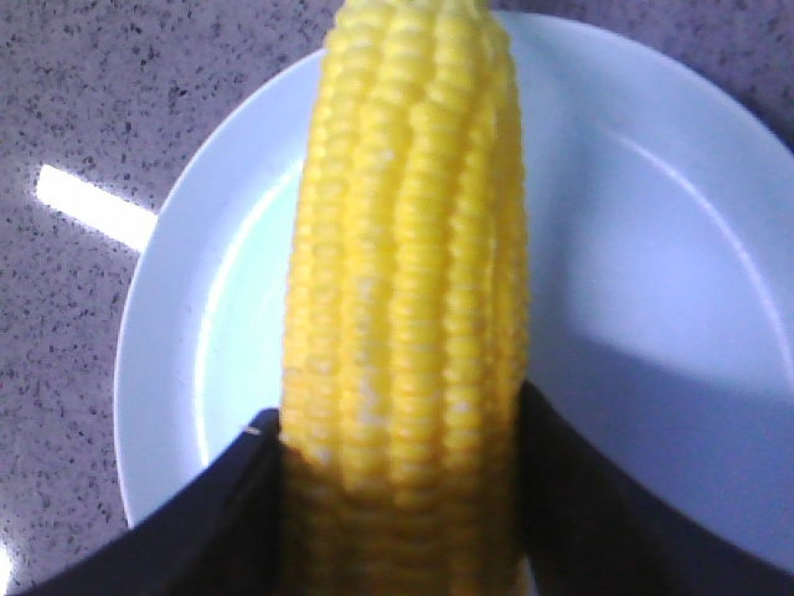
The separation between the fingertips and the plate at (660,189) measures 7.8 centimeters.
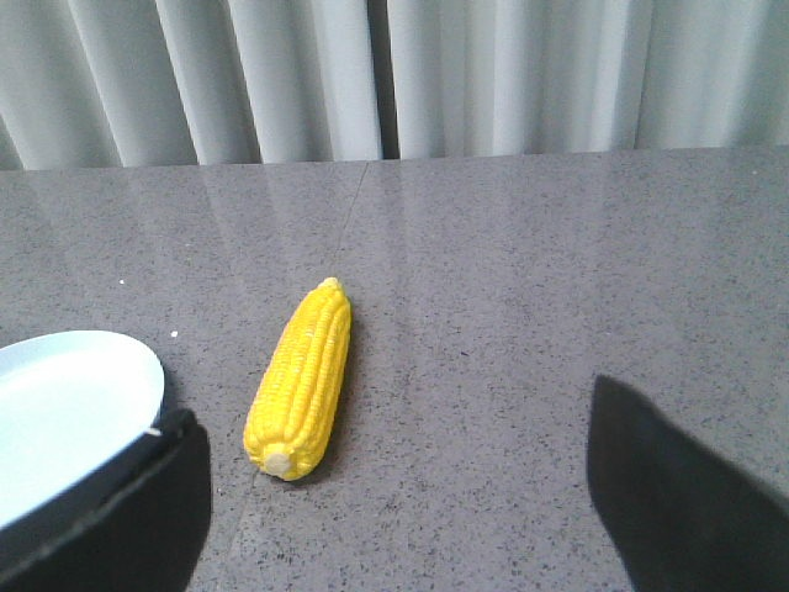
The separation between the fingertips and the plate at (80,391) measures 39.3 centimeters.
